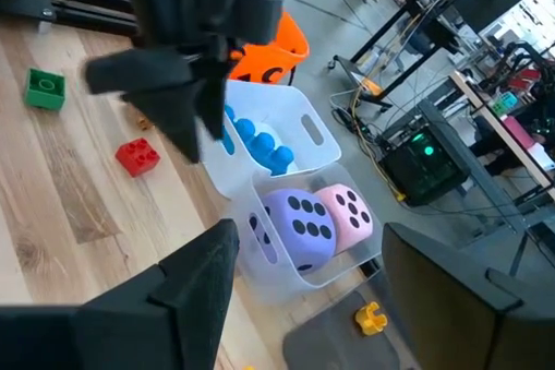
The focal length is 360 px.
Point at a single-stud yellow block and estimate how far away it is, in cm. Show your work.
Location: (372, 322)
Edges: (363, 306), (379, 332)
Apparent span = √((379 - 363)² + (332 - 306)²) = 31 px
Actual span ≈ 3.7 cm
Distance = focal length · actual span / apparent span = 360 · 3.7 / 31 = 43.0 cm
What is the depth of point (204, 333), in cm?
7.6
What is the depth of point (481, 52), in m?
3.13
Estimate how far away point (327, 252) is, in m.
0.38
